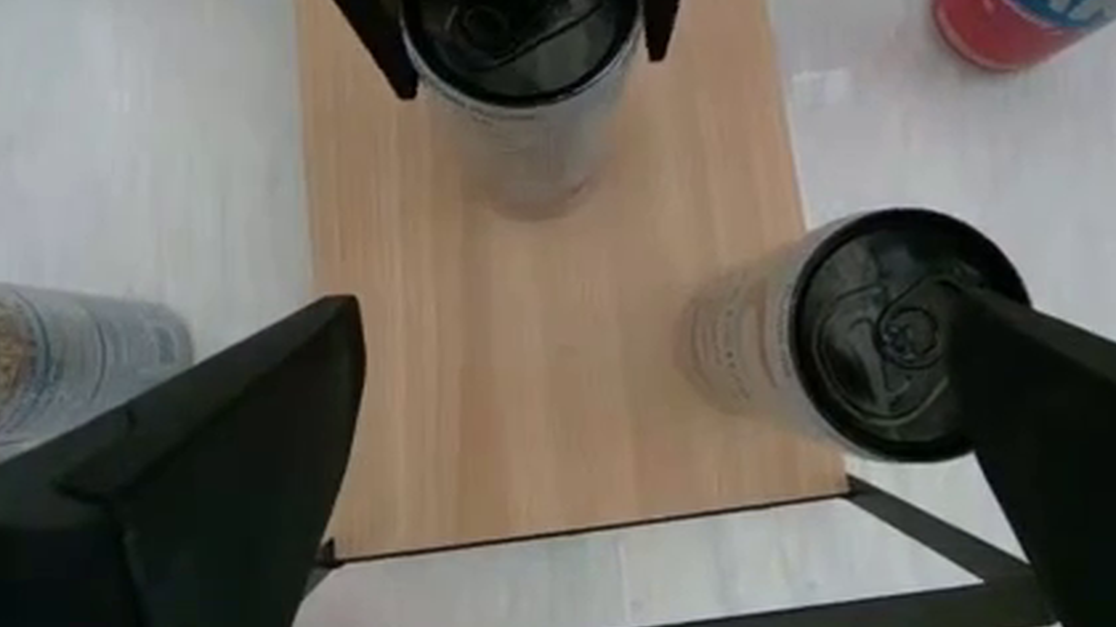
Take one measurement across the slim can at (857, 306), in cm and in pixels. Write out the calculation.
Actual span ≈ 5.2 cm
Edges: (816, 436), (888, 211)
Apparent span = sqrt((888 - 816)^2 + (436 - 211)^2) = 236 px
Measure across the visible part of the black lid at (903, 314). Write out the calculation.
Actual span ≈ 5.4 cm
Edges: (853, 442), (942, 215)
Apparent span = sqrt((942 - 853)^2 + (442 - 215)^2) = 244 px
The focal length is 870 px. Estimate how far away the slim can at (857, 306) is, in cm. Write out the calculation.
Distance from the camera = focal length * actual span / apparent span = 870 * 5.2 / 236 = 19.2 cm
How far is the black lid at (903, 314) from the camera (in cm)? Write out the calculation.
Distance from the camera = focal length * actual span / apparent span = 870 * 5.4 / 244 = 19.3 cm
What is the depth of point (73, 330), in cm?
28.8
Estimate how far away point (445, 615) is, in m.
0.360
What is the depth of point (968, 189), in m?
0.399
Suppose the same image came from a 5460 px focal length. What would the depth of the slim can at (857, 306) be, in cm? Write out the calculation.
Distance from the camera = focal length * actual span / apparent span = 5460 * 5.2 / 236 = 120.3 cm
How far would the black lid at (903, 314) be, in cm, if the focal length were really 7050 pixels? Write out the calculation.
Distance from the camera = focal length * actual span / apparent span = 7050 * 5.4 / 244 = 156.0 cm
